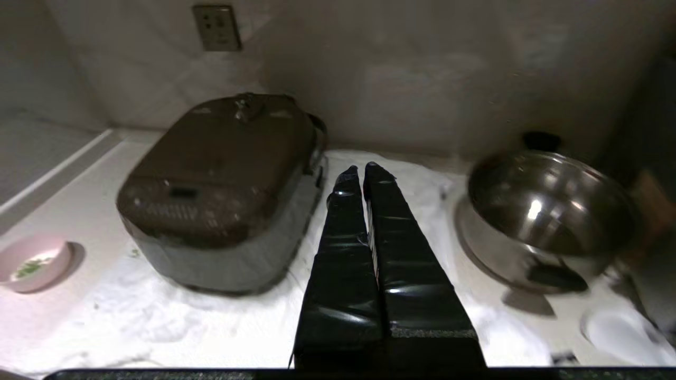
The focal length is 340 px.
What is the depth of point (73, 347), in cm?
50.9
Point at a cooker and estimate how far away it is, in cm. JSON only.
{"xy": [221, 190], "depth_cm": 46.3}
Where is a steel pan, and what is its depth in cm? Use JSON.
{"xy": [550, 211], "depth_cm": 61.9}
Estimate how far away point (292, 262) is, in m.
0.592
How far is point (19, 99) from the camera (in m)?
0.736
